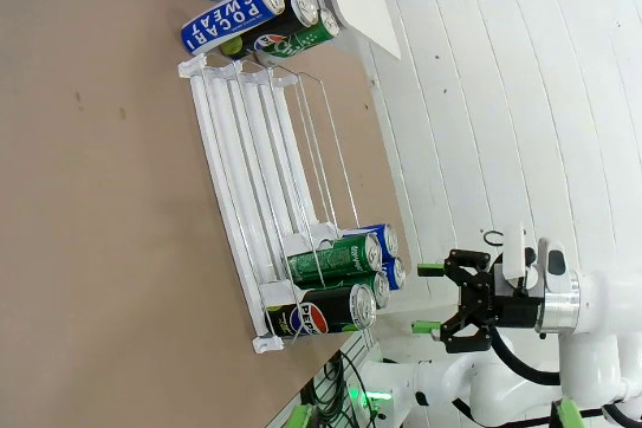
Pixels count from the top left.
Is the gripper opening of 0.02 m wide enough to fit around the black can near (344,309)?
No
Down or up in the picture: which way must the blue can near (250,7) go to end up at the green can near (352,255)?
Down
Is the green can near (352,255) too wide to go between the gripper's fingers at their full opening of 0.021 m?
Yes
Toward the black can near (344,309), how far does the can rack near (250,137) need to go in each camera direction: left/right, up/down, forward/back? (in m)
Right 0.14 m; down 0.23 m; back 0.07 m
Left or right: which way does the green can near (352,255) travel to reach the can rack near (250,137) in this shot?
Left
